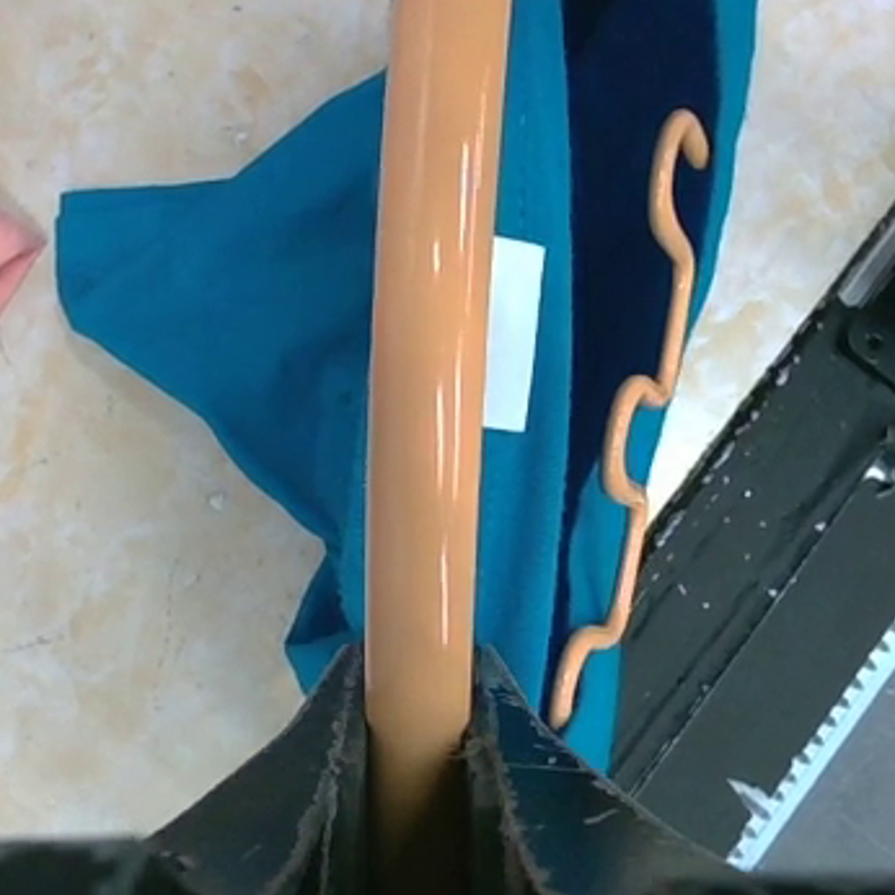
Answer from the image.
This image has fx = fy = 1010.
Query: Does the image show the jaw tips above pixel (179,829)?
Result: Yes.
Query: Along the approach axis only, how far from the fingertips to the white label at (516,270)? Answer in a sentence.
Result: The along-axis distance from the fingertips to the white label at (516,270) works out to 3 centimetres.
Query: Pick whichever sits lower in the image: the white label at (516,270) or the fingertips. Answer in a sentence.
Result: In the image, the fingertips appear lower than the white label at (516,270).
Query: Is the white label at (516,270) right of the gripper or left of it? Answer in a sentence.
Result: To grasp the white label at (516,270), the jaws have to slide right.
